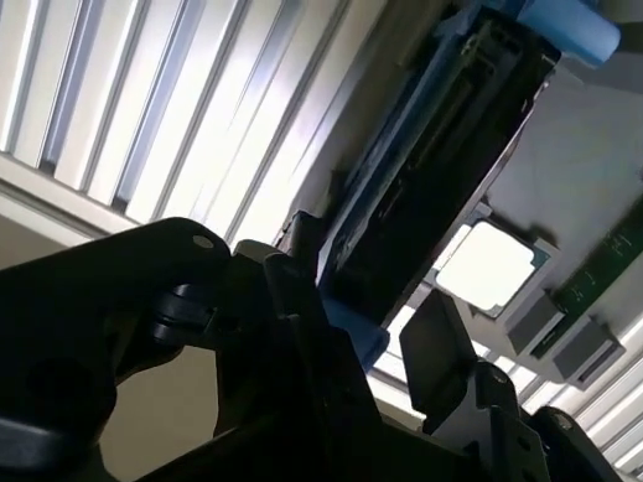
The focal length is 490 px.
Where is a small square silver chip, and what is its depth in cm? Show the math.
Pixel: (488, 265)
Endpoints: (466, 301), (509, 235)
Span in pixels = √((509 − 466)² + (301 − 235)²) = 79 px
Physical span ≈ 4.2 cm
Distance from the camera = focal length × physical span / span in pixels = 490 × 4.2 / 79 = 26.1 cm
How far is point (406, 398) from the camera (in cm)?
33.5
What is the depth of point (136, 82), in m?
0.243
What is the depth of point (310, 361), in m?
0.087
